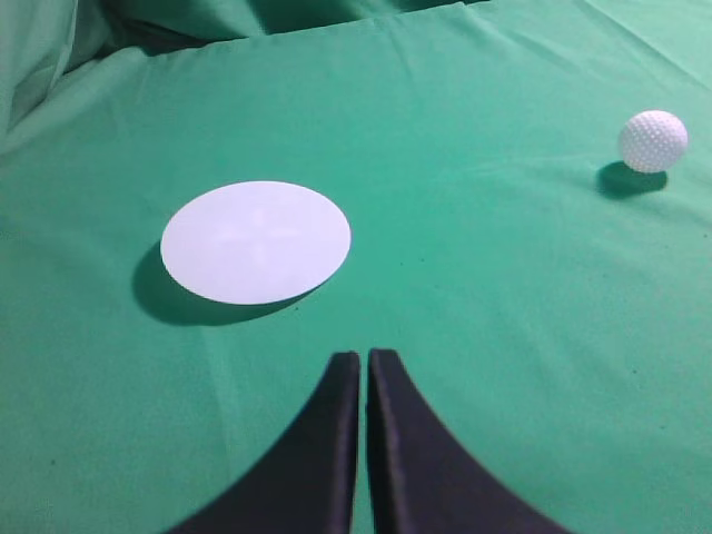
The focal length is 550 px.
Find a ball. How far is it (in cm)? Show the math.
Position in the image: (653, 138)
Endpoints: (630, 119), (674, 163)
Span in the image = sqrt((674 - 630)^2 + (163 - 119)^2) = 62 px
True span ≈ 3.8 cm
Depth = focal length * true span / span in the image = 550 * 3.8 / 62 = 33.7 cm
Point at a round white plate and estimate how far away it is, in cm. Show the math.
Position in the image: (250, 241)
Endpoints: (161, 243), (349, 243)
Span in the image = 349 - 161 = 188 px
True span ≈ 11.8 cm
Depth = focal length * true span / span in the image = 550 * 11.8 / 188 = 34.5 cm
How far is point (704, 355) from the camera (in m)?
0.254
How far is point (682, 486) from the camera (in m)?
0.210
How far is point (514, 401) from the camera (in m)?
0.247
